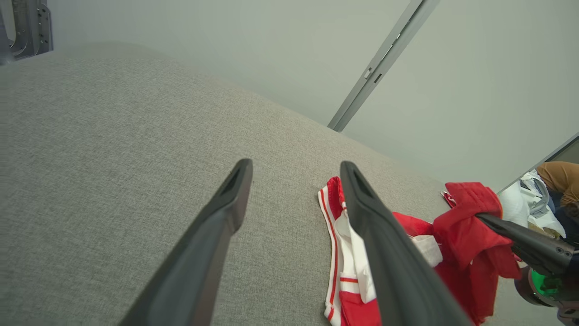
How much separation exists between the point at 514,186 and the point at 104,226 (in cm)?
152.3

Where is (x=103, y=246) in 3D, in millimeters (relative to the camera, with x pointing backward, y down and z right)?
(-155, 63, -134)

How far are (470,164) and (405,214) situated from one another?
31.68 inches

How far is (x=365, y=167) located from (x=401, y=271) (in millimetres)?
371

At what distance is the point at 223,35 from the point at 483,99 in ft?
2.872

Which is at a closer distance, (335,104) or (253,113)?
(253,113)

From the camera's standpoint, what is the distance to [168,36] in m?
0.582

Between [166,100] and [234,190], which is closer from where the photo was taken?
[234,190]

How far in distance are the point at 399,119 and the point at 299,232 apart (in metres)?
0.727

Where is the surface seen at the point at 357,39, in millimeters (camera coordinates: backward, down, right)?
(-647, -348, 198)

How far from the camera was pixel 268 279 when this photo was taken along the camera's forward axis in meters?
0.194

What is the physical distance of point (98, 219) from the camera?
0.164 m

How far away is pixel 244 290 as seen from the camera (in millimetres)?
180

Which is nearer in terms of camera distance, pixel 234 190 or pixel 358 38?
pixel 234 190

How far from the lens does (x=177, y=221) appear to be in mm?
190

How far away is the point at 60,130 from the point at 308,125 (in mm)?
351

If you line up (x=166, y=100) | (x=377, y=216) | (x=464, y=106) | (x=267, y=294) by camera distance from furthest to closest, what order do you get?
(x=464, y=106) → (x=166, y=100) → (x=267, y=294) → (x=377, y=216)

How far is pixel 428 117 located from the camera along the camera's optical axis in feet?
2.623

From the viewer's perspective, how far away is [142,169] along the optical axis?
0.207 m

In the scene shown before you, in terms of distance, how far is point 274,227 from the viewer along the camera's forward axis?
23.0cm

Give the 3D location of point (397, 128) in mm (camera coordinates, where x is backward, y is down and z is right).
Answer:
(-834, -113, 404)

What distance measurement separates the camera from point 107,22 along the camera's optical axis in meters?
0.561

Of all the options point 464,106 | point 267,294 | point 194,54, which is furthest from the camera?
point 464,106
